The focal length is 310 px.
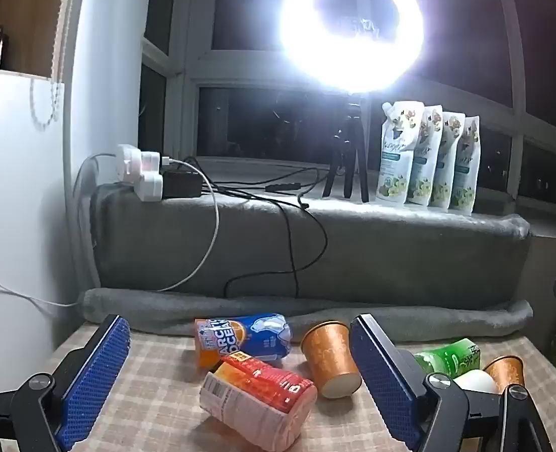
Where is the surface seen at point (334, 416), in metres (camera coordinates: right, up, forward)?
(0.072, -0.220, 0.309)

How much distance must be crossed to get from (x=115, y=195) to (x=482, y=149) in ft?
4.91

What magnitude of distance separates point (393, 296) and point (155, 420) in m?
0.40

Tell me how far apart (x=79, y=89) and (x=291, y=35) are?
375mm

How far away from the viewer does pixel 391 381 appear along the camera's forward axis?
0.08 meters

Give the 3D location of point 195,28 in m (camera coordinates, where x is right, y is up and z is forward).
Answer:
(-0.294, 0.769, 0.995)

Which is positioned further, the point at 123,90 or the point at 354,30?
the point at 123,90

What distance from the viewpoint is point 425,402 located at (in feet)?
0.22

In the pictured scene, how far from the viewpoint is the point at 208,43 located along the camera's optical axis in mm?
1023

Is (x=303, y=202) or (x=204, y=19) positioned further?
(x=204, y=19)

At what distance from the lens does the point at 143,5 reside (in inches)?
22.89

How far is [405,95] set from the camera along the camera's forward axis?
1.11 metres

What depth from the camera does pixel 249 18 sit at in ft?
3.35

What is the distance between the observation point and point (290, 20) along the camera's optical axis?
0.44m

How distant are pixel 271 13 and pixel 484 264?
3.688 ft

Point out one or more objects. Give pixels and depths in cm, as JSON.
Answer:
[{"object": "blue can", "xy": [246, 337], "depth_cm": 36.7}]

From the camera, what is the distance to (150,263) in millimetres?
460

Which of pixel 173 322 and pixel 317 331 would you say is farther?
pixel 173 322
